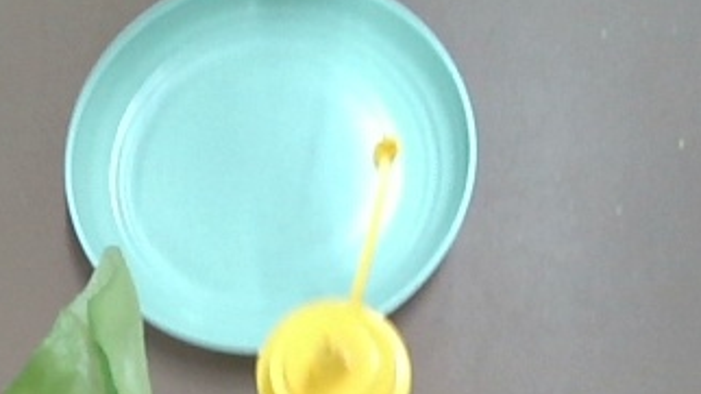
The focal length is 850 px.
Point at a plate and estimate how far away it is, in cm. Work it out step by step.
Location: (234, 116)
Edge pixels: (69, 213), (466, 95)
Apparent size = √((466 - 69)² + (213 - 95)²) = 414 px
Actual size ≈ 19.7 cm
Distance = focal length × actual size / apparent size = 850 × 19.7 / 414 = 40.4 cm
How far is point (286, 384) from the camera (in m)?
0.247
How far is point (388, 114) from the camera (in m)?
0.417
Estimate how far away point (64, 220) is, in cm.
43.1
